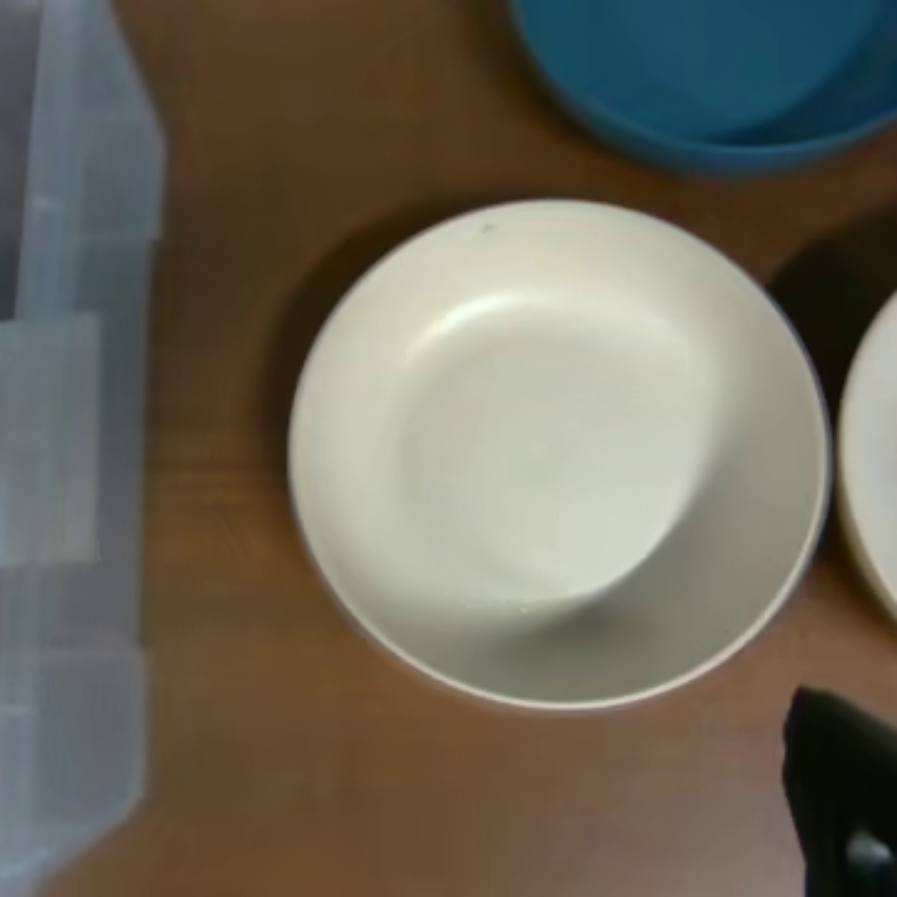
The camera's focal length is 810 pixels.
6 in of clearance, enough for the white bowl near (x=556, y=424)?
A) No
B) Yes

A) No

Quick one: depth of the white bowl near (x=556, y=424)?
A) 7.4 in
B) 14.3 in

B) 14.3 in

